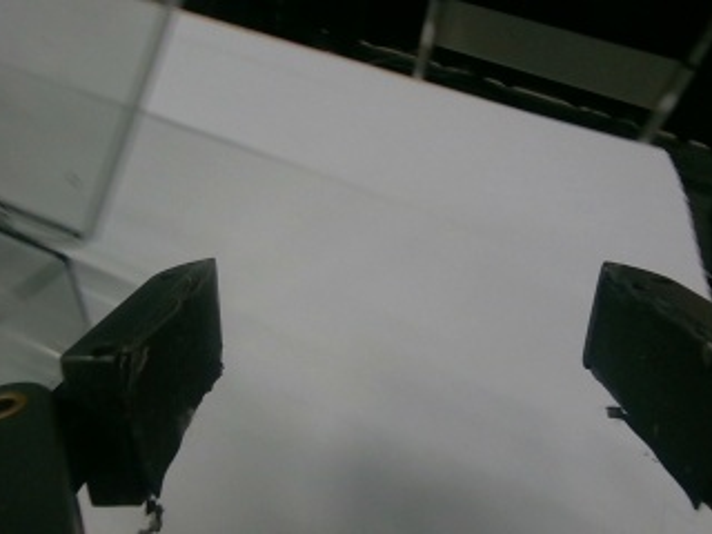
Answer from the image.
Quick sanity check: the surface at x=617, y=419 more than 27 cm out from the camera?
no
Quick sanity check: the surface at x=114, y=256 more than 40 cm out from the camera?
no
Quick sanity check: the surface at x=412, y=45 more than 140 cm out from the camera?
yes
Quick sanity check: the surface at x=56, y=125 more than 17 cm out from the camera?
yes
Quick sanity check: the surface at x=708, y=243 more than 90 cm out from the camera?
yes
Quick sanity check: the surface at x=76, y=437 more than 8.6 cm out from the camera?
no
